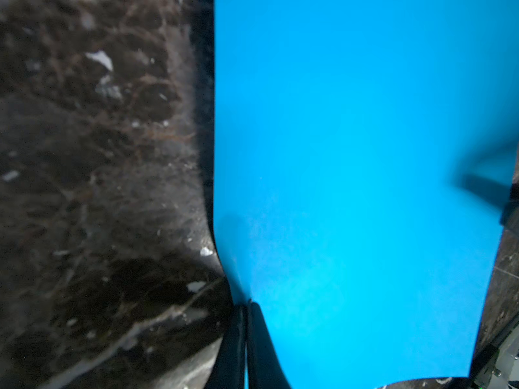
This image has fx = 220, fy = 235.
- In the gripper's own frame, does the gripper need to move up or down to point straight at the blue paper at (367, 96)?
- Up.
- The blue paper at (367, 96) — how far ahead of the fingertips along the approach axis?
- 2.7 cm.
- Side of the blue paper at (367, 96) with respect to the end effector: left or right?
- Right.
